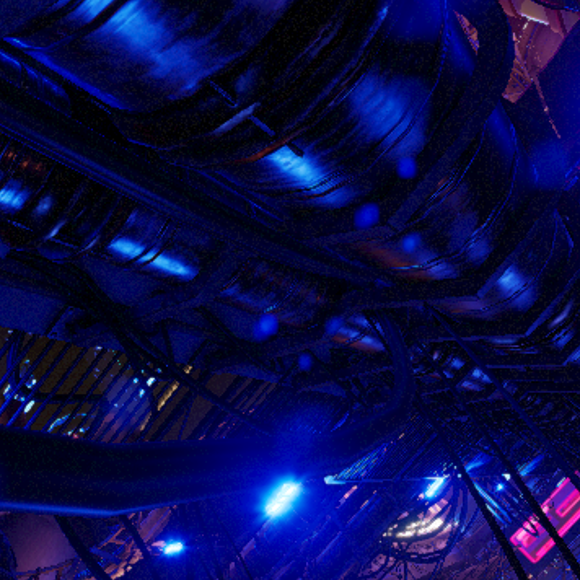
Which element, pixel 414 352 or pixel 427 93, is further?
pixel 414 352

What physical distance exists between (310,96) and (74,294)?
8.75 ft

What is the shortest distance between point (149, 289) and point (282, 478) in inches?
148

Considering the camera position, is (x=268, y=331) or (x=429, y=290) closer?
(x=429, y=290)

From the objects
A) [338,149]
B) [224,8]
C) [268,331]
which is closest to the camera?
[224,8]

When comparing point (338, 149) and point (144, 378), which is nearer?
point (338, 149)

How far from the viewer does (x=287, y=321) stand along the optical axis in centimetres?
481

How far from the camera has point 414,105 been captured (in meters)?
2.68

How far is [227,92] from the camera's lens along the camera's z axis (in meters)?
2.18

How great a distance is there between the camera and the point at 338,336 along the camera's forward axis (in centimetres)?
534

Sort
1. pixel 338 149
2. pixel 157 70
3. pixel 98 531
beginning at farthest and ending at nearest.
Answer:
pixel 98 531
pixel 338 149
pixel 157 70

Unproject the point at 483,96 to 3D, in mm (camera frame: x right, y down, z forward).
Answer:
(1059, -1054, 2711)

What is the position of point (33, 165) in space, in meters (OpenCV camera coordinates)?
(-1.28, -0.64, 2.81)

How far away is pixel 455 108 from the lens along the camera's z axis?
2.80 metres

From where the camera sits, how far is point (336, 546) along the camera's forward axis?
21.8 m

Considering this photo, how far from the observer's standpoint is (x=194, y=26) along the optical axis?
1.97 m

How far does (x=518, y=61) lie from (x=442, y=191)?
52123mm

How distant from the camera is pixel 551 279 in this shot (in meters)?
5.11

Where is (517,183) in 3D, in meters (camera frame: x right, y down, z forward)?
(1.77, -0.83, 3.84)

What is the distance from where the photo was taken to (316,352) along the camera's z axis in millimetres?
7003

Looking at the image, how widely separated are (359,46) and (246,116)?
58cm

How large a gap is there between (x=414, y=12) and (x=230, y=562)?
27.1 metres

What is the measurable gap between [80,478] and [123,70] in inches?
68.7
